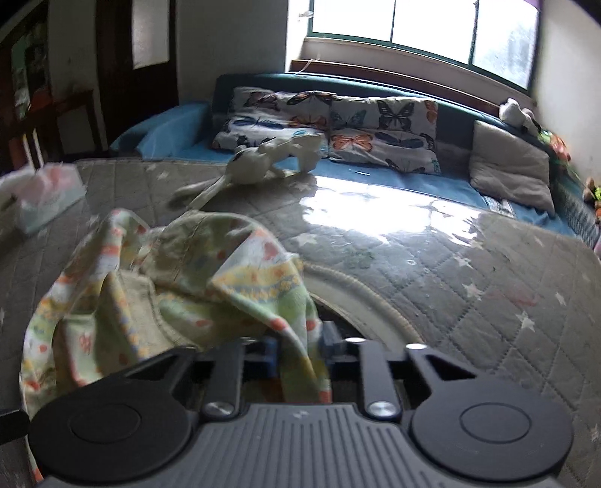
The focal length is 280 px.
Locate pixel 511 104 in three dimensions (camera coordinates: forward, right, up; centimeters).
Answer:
(118.1, 134.6, 99.1)

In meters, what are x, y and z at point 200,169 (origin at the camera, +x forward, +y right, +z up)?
(0.400, -0.158, 0.141)

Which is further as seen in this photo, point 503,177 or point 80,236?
point 503,177

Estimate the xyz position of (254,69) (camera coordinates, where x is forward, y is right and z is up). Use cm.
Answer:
(143.5, -29.2, 119.6)

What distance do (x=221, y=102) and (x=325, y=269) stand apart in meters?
1.62

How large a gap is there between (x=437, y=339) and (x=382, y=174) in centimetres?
113.0

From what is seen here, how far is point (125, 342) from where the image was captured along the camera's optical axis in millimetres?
137

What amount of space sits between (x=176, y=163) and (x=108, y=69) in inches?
91.15

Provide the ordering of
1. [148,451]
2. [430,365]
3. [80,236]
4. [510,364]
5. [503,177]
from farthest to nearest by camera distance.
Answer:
[503,177], [80,236], [510,364], [430,365], [148,451]

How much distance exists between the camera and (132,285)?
0.18m

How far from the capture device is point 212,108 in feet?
4.82

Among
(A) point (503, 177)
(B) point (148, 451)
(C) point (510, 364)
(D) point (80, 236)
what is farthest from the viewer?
(A) point (503, 177)

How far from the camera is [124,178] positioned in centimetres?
38.2

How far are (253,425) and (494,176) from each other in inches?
66.27

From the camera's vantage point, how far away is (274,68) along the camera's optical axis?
4.683 ft

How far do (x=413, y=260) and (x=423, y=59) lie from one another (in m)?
2.21

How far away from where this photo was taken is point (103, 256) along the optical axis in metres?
0.19

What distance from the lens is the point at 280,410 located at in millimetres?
57

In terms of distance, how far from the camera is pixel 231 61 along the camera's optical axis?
140.3 cm

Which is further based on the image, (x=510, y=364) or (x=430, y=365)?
(x=510, y=364)

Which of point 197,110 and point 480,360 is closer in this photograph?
point 480,360

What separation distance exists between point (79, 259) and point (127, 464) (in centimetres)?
25.5

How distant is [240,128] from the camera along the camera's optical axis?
4.277 ft
